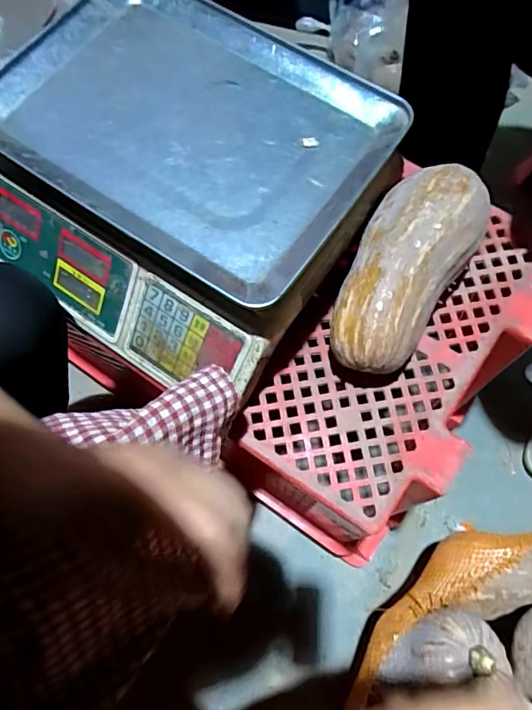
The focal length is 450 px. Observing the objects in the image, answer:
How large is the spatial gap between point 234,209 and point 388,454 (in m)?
0.257

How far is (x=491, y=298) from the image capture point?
1.530 feet

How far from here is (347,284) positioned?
16.06 inches

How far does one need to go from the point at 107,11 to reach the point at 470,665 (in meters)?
0.732

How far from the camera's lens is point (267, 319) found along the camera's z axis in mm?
376

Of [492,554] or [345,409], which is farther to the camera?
[492,554]

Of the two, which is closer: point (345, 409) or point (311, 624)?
point (345, 409)

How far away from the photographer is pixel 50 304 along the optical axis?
0.380 metres

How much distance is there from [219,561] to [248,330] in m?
0.222

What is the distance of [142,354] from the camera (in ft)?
1.412

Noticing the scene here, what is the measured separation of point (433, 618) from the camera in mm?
452

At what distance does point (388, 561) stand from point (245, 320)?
0.490 metres

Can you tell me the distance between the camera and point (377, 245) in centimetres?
40.5

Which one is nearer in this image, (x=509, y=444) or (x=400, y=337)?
(x=400, y=337)

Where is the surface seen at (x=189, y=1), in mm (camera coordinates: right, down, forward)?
(-76, -347, 471)

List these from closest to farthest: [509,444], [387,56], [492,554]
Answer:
[492,554]
[509,444]
[387,56]

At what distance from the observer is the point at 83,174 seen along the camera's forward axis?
0.400m

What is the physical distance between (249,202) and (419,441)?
10.32 inches

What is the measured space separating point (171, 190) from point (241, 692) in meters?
0.656

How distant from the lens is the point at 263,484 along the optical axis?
0.644 metres

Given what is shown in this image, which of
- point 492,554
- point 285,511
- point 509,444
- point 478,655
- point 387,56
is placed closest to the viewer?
point 478,655

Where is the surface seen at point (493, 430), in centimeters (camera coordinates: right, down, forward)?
(37.1, 12.4, 72.5)

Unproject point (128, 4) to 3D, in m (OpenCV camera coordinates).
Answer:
(-0.136, -0.346, 0.473)
